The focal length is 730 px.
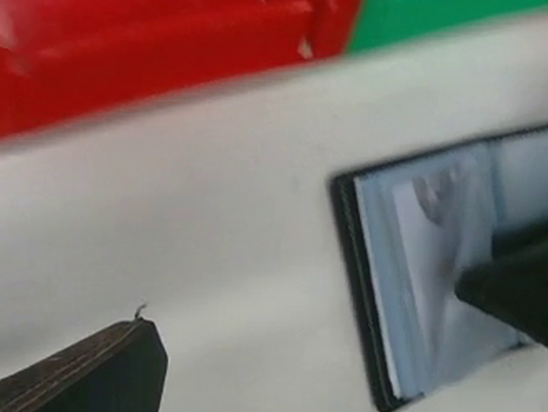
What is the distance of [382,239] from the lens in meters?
0.292

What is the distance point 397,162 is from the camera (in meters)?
0.300

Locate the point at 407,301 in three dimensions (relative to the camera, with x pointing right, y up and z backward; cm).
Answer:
(5.6, -4.0, -29.5)

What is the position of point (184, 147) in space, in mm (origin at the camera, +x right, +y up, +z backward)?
(-30, 20, -262)

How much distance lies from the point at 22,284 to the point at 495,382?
0.215 metres

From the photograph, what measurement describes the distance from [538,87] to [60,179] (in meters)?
0.224

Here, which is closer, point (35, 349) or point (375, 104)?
point (35, 349)

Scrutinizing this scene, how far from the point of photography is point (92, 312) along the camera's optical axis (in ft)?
0.816

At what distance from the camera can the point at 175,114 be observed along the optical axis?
26.1 cm

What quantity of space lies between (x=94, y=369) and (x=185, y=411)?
0.152 m

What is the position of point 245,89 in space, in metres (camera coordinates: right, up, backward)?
(-0.009, 0.042, -0.272)

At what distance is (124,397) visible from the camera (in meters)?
0.132

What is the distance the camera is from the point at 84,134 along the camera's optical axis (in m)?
0.247

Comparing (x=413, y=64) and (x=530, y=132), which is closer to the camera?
(x=413, y=64)

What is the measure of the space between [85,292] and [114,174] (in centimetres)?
4.0

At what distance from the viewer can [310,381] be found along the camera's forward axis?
0.937ft

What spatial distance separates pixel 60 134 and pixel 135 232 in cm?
3.9

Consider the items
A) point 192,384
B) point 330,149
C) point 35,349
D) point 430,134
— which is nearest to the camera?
point 35,349

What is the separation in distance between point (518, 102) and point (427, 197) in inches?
2.99

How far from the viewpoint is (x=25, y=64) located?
19.3 cm

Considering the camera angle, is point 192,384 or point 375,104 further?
point 375,104

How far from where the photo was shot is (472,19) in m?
0.285

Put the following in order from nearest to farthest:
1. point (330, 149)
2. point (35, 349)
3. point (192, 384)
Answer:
point (35, 349)
point (192, 384)
point (330, 149)
